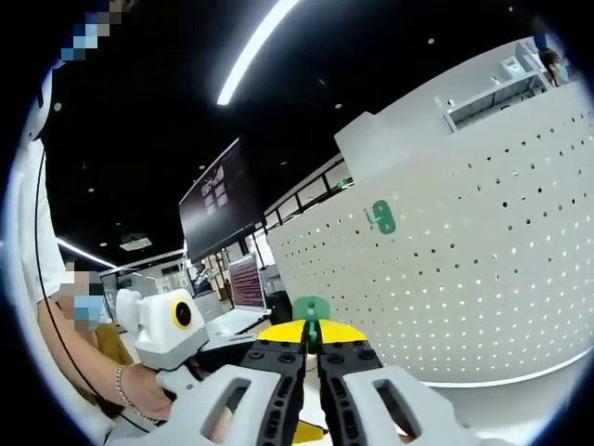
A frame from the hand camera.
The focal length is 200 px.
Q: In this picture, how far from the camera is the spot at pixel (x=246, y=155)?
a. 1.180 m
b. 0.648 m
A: b.
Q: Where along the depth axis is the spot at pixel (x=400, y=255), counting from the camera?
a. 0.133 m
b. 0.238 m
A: b.
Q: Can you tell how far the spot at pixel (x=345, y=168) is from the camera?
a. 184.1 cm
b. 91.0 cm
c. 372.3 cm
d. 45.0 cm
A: c.
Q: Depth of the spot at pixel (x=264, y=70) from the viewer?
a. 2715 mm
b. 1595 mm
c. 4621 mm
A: b.
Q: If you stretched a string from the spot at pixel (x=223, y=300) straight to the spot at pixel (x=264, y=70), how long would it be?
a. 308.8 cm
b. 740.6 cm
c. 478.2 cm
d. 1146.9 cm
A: c.
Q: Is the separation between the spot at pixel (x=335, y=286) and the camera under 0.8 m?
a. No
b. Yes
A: b.
